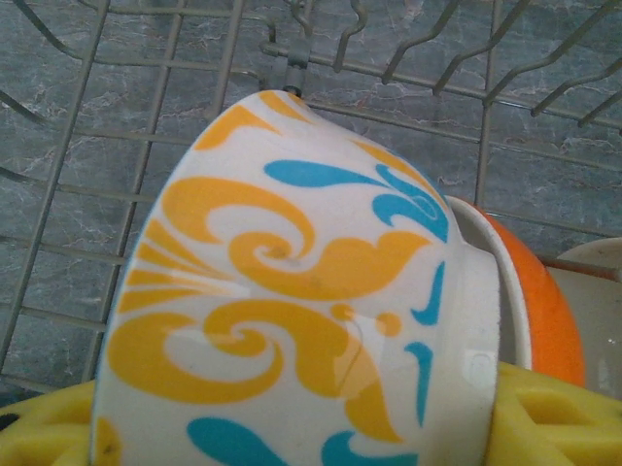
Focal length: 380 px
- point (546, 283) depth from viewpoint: 11.0 centimetres
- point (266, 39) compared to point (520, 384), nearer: point (520, 384)
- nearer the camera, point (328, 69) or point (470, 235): point (470, 235)
